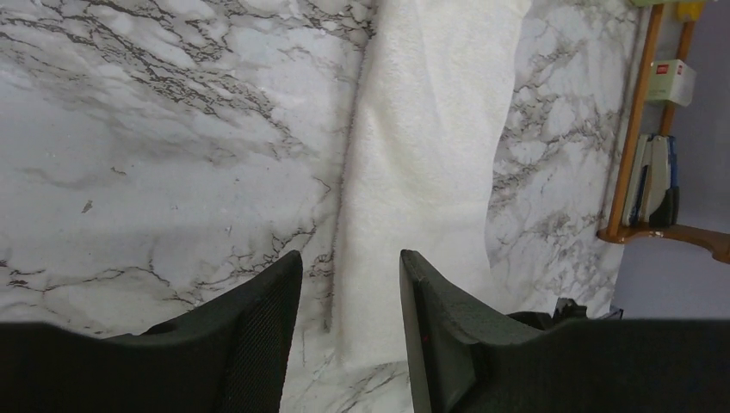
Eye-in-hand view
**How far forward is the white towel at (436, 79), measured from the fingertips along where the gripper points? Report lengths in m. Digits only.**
0.150

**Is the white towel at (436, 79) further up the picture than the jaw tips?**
yes

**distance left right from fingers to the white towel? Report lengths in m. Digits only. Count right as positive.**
+0.055

